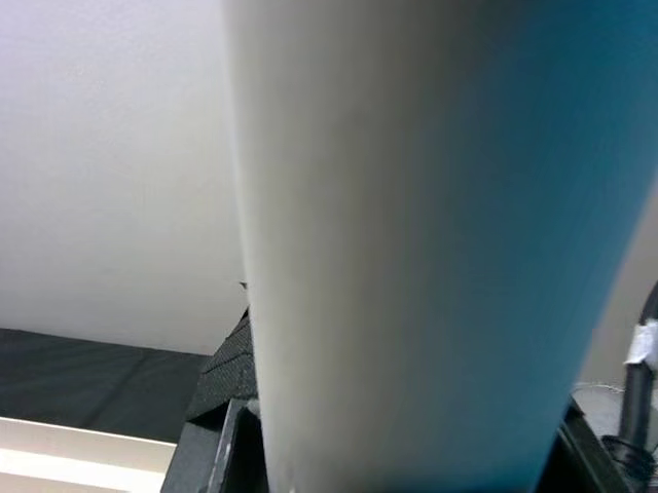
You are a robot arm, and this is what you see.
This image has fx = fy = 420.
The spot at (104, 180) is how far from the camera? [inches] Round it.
23 inches.
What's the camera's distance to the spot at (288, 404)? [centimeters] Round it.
6 centimeters.
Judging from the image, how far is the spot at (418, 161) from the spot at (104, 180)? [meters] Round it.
0.63 meters.
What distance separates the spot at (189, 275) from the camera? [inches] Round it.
24 inches.
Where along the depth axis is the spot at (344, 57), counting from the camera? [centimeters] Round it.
4 centimeters.
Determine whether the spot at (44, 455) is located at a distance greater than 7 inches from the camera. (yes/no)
Yes.
